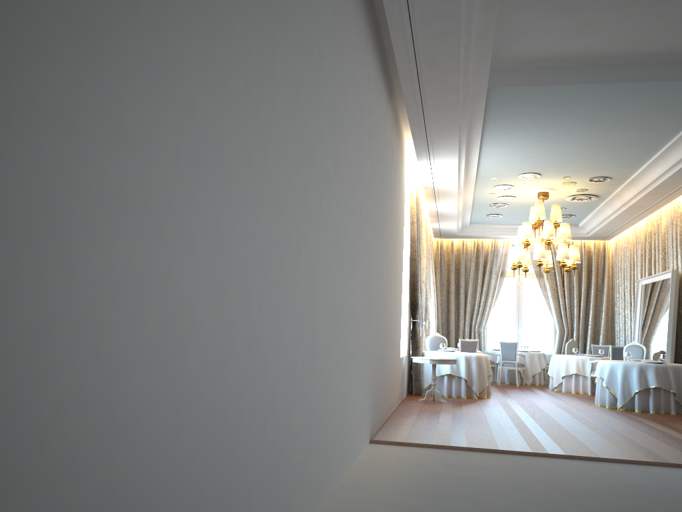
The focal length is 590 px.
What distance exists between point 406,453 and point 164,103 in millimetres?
5008

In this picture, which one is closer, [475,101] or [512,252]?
[475,101]

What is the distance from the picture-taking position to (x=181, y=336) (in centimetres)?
196

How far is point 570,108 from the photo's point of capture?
8093mm

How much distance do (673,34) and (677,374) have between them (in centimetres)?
626

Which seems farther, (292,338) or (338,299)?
(338,299)

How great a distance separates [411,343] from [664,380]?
4.53 meters

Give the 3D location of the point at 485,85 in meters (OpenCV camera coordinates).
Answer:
(1.80, -2.12, 7.36)

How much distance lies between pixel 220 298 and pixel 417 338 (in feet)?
31.8

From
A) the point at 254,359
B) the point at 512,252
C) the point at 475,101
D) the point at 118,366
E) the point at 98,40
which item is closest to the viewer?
the point at 98,40

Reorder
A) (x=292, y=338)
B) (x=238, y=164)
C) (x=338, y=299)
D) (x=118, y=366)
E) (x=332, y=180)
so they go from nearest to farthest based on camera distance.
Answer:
(x=118, y=366) < (x=238, y=164) < (x=292, y=338) < (x=332, y=180) < (x=338, y=299)

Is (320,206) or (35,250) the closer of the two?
(35,250)

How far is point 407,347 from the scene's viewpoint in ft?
37.0

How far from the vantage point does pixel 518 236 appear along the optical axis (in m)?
12.7

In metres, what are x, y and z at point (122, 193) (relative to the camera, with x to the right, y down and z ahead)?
(-0.59, -0.17, 1.60)

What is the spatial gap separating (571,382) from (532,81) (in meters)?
8.46

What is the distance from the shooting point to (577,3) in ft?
19.7

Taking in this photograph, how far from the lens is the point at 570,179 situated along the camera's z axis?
38.1 feet

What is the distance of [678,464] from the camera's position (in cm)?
586

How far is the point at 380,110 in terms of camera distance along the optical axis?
684 centimetres

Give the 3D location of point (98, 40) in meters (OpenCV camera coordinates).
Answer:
(-0.61, -0.54, 1.48)

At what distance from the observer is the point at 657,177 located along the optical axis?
10528 mm

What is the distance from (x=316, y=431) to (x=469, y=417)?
17.3 ft
